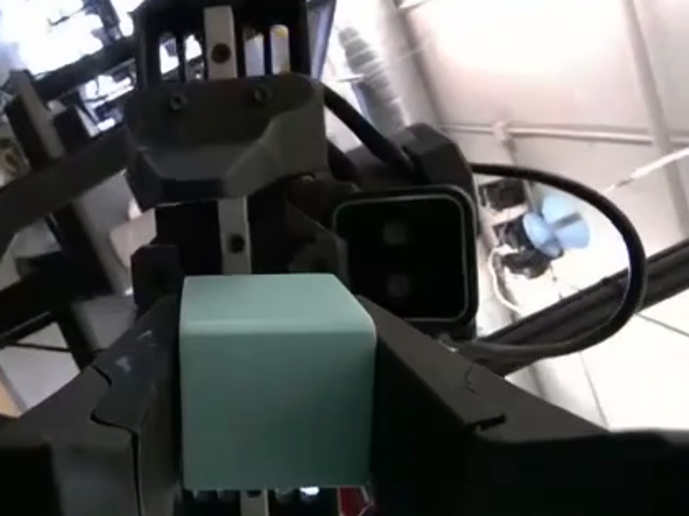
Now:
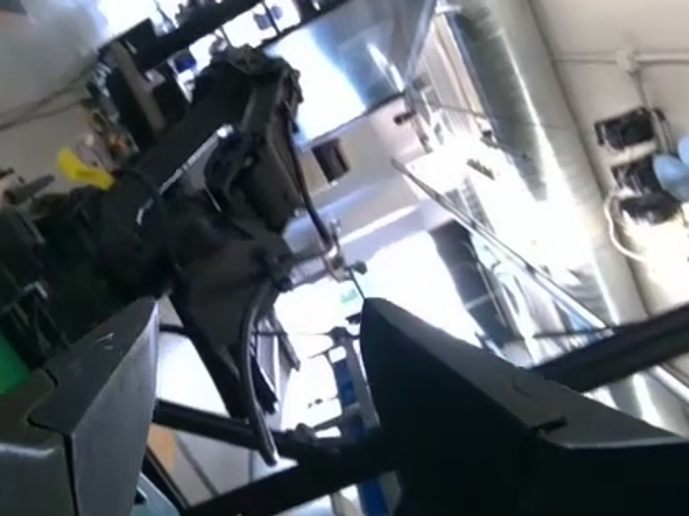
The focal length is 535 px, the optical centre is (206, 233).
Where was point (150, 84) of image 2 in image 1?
[51, 113]
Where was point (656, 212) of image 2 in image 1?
[531, 268]
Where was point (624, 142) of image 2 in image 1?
[502, 204]
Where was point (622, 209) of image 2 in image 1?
[503, 264]
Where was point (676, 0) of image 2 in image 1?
[536, 83]
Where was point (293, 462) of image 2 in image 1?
hidden
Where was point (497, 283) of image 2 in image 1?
hidden
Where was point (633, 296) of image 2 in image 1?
hidden
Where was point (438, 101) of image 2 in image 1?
hidden
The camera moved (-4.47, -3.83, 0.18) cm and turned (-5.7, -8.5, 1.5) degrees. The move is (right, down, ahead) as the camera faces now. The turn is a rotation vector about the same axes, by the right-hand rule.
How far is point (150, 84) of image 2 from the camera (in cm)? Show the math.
Match in image 1: (51, 113)
Lens distortion: small
Without the rotation = (51, 113) rotated by (5.7, 8.5, -1.5) degrees = (127, 63)
Disparity in x = 127 − 150 = -23 px
Pixels from centre = 127 − 206 = -79 px
Depth = (focal length × move right − pixels from centre × move ahead) ÷ disparity = (535 × (-4.47) − (-79) × 0.18) ÷ (-23) = (-2391.45 − (-14.22)) ÷ (-23) = -2377.23 ÷ (-23) = 103.4 cm
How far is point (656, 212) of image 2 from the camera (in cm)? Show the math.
Match in image 1: (531, 268)
Lens distortion: too large to triangulate
Depth by eye ≈ 305.0 cm
